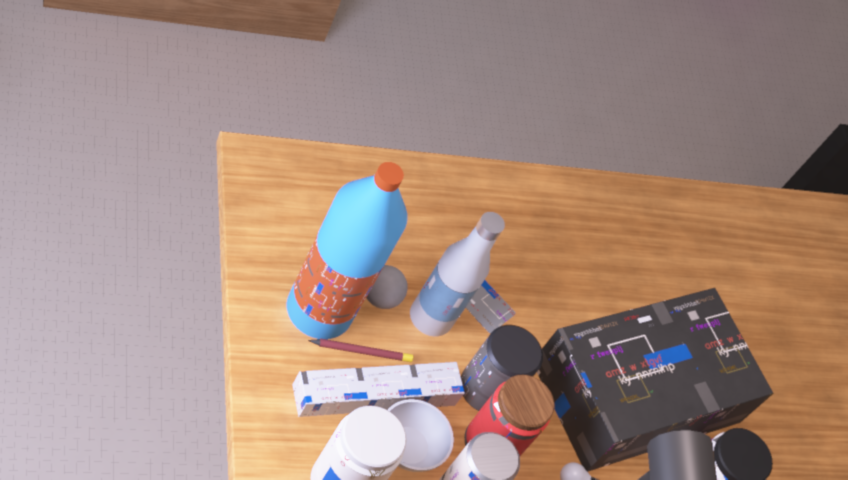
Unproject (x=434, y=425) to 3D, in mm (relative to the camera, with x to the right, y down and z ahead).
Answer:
(13, 229, 1810)

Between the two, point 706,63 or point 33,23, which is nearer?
point 33,23

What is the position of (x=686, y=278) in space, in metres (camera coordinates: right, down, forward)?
(0.373, 0.055, 2.085)

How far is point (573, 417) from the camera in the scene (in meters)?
1.861

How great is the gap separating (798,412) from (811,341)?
12.5cm

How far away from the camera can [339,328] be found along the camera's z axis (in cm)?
183.1

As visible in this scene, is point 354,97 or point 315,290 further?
point 354,97

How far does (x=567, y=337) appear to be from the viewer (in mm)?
1850

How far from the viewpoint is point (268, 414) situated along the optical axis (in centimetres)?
176.7

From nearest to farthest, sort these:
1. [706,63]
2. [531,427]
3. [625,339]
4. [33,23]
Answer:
[531,427] → [625,339] → [33,23] → [706,63]

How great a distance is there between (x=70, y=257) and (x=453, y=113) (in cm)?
96.0

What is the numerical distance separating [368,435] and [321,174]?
46.8cm

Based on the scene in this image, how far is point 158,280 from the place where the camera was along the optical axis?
287.4 cm

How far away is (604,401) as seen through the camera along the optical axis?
181.6 cm

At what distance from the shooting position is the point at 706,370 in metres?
1.891

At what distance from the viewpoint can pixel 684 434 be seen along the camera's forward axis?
1402 millimetres

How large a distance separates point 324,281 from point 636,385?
1.379ft
